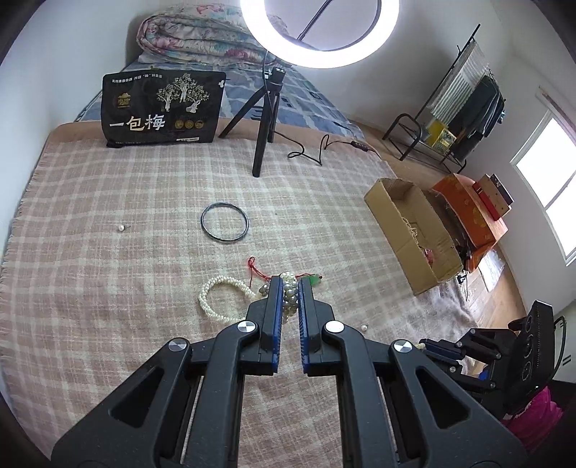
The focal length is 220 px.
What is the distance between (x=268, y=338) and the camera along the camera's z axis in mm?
76

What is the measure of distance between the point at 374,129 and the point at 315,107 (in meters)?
1.52

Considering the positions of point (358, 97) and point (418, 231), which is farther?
point (358, 97)

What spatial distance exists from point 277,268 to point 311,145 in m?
0.37

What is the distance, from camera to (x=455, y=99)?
1.39 metres

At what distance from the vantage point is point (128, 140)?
313 mm

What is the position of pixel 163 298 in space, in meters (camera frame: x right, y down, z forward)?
(-0.143, 0.082, 0.217)

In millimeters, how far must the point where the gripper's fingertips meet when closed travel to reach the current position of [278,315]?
39

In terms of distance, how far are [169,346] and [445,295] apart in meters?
0.56

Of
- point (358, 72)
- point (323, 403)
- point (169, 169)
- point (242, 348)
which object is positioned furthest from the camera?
point (358, 72)

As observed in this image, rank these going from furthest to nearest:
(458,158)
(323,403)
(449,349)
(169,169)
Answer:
(458,158) → (169,169) → (323,403) → (449,349)

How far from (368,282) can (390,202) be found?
0.560ft

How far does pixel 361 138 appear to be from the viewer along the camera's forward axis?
2.601 ft

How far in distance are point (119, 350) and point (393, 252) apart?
0.48m

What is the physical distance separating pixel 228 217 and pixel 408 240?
0.33 meters

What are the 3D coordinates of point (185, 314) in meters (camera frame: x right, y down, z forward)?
(-0.117, 0.099, 0.218)

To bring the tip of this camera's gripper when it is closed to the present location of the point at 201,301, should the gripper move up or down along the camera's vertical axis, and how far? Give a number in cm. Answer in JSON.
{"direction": "down", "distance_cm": 5.2}

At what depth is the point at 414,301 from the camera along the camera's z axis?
364mm

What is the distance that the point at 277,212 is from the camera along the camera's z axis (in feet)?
1.19

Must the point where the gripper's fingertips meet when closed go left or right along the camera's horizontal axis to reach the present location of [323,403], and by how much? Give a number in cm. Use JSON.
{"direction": "right", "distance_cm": 4.4}

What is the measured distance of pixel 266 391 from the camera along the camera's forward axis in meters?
0.20

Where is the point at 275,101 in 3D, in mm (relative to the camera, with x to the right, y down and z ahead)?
(-23, -225, 354)

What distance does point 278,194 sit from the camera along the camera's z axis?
0.39 metres

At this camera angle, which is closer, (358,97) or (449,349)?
(449,349)

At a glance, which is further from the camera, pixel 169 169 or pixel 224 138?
pixel 224 138

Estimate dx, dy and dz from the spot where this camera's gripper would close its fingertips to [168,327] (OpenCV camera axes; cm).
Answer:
(-13.2, 7.6, 7.0)

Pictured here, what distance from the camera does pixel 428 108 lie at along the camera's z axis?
1.50 meters
